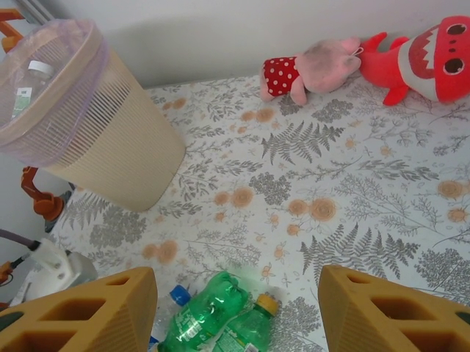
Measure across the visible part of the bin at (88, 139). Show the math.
True size ≈ 38.2 cm
Edges: (15, 45), (139, 210)
Apparent size = √((139 - 15)² + (210 - 45)²) = 206 px
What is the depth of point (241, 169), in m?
0.567
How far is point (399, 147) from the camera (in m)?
0.461
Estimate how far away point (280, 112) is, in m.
0.602
